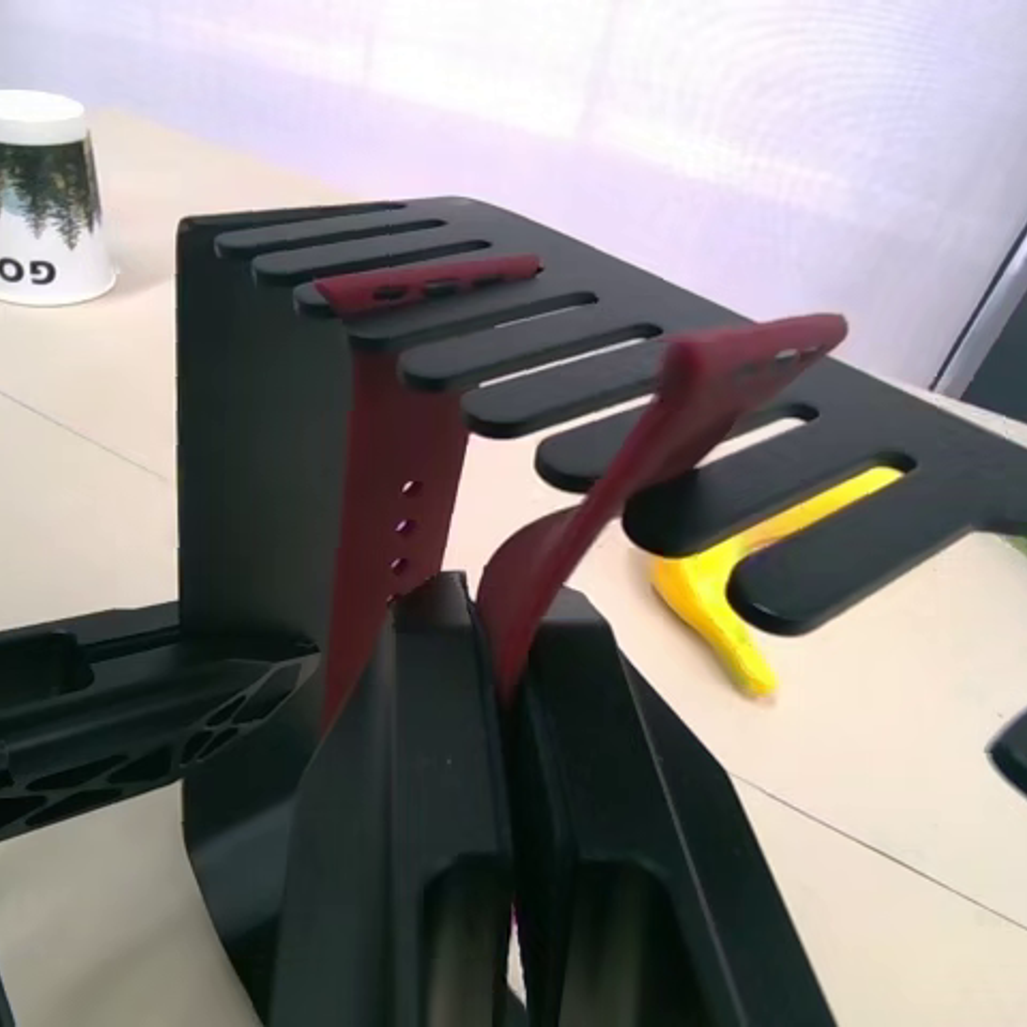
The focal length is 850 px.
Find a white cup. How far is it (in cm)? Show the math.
Location: (39, 255)
Endpoints: (36, 93), (42, 305)
Span in the image = √((42 − 36)² + (305 − 93)²) = 212 px
True span ≈ 10.9 cm
Distance from the camera = focal length × true span ÷ span in the image = 850 × 10.9 ÷ 212 = 43.7 cm
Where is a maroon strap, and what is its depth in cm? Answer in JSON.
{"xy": [719, 375], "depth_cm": 6.0}
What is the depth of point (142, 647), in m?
0.151
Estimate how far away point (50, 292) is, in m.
0.450
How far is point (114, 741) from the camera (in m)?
0.131
